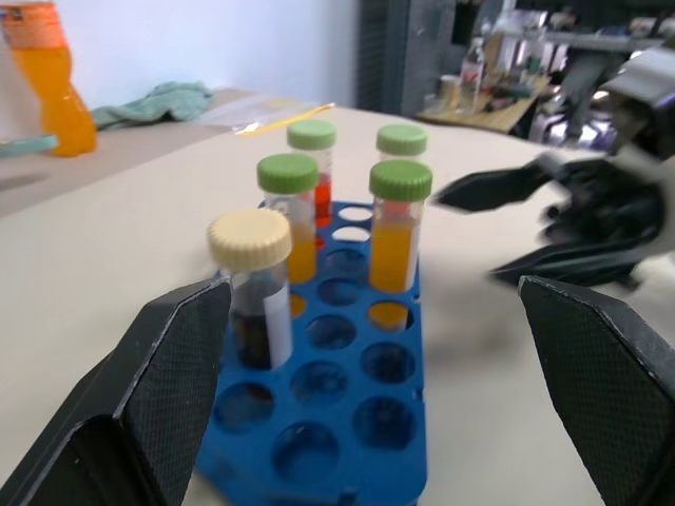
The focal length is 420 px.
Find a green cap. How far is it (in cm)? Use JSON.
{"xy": [397, 179], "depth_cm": 21.5}
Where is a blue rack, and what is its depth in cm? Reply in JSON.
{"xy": [322, 429], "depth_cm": 17.8}
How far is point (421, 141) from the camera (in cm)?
27.4
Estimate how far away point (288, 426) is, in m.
0.18
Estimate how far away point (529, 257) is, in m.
0.22
